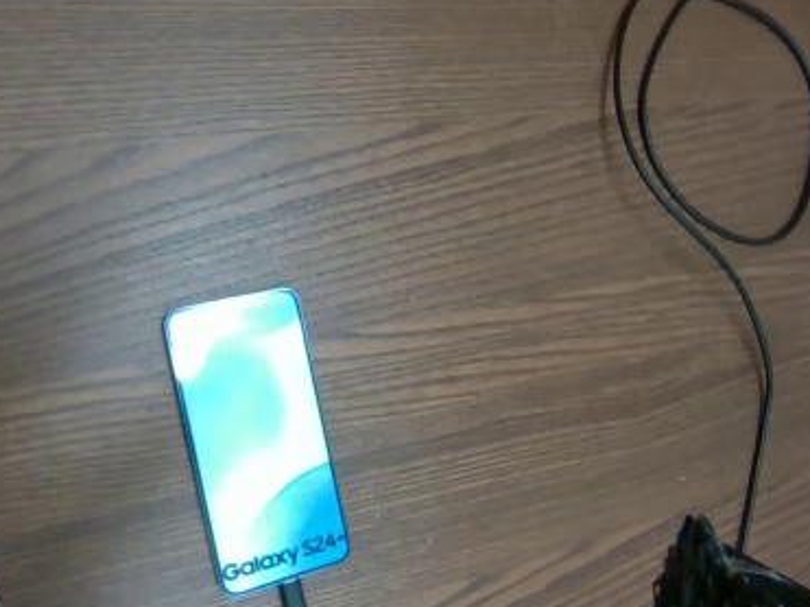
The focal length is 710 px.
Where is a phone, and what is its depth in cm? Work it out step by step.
Location: (236, 337)
Edges: (228, 299), (287, 579)
Span in the image = √((287 − 228)² + (579 − 299)²) = 286 px
Actual span ≈ 15.7 cm
Distance from the camera = focal length × actual span / span in the image = 710 × 15.7 / 286 = 39.0 cm
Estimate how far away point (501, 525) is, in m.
0.445
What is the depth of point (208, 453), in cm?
38.1
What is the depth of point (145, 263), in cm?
38.3
